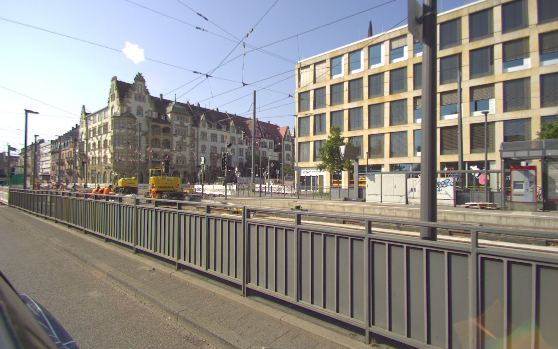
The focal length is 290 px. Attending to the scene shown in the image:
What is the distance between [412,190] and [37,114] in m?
19.6

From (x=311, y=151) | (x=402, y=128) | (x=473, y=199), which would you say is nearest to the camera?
(x=473, y=199)

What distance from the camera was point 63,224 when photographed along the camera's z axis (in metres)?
8.46

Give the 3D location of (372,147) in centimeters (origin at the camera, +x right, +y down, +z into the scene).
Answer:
(1230, -320, 3642)

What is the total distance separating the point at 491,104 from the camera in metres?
28.6

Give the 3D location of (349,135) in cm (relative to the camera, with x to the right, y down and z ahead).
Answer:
(991, -482, 3834)

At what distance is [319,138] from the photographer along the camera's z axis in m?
41.4

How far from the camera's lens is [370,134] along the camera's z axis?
36.5m

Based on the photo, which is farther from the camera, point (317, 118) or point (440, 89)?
point (317, 118)

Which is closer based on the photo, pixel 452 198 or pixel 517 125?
pixel 452 198

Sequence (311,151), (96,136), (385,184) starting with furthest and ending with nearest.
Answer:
1. (96,136)
2. (311,151)
3. (385,184)

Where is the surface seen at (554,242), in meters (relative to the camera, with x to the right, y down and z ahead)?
(7.32, 1.74, 7.59)

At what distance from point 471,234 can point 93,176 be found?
270 ft

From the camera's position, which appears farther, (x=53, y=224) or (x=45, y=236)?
(x=53, y=224)

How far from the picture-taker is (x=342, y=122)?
39.5 meters

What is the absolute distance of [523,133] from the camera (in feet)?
88.6

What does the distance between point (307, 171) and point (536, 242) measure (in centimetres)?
3551

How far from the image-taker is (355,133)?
124 feet

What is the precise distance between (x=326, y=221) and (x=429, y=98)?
1024 cm

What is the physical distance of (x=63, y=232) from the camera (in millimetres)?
7426

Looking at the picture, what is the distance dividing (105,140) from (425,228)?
74277 millimetres

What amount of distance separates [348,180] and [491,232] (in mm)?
29022

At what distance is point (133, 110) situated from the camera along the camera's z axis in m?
65.0
